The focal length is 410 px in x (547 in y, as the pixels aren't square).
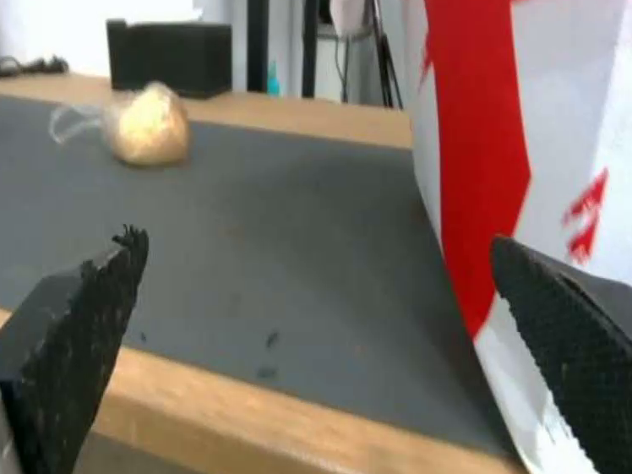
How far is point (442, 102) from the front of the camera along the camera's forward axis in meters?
0.215

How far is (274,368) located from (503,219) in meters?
0.121

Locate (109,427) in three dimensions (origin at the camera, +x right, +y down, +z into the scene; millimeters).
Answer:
(-104, 72, 197)

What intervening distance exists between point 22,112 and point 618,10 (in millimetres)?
690

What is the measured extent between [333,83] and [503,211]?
1796 mm

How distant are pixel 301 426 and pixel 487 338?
0.091 meters

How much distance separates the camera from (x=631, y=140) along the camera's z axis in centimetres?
14.9

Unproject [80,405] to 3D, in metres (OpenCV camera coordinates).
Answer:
(-0.050, 0.027, 0.083)

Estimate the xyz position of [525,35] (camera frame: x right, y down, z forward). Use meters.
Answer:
(0.079, -0.058, 0.163)

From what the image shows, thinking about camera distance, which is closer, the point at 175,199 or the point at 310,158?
the point at 175,199

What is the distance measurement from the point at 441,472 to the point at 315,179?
0.924 feet

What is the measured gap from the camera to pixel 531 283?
0.109 meters

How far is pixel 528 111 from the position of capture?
167 millimetres

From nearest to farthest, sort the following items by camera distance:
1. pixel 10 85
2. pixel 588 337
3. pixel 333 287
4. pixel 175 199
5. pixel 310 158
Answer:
pixel 588 337
pixel 333 287
pixel 175 199
pixel 310 158
pixel 10 85

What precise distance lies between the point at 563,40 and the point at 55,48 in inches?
41.61

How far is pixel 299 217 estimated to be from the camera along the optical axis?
0.346 metres

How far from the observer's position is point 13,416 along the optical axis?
0.067 m

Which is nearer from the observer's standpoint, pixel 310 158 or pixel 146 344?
pixel 146 344

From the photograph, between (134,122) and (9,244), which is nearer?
(9,244)

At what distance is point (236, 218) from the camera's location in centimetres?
33.9

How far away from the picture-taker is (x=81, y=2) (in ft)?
2.826

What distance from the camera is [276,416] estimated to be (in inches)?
7.50

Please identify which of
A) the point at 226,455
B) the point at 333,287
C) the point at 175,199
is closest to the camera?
the point at 226,455
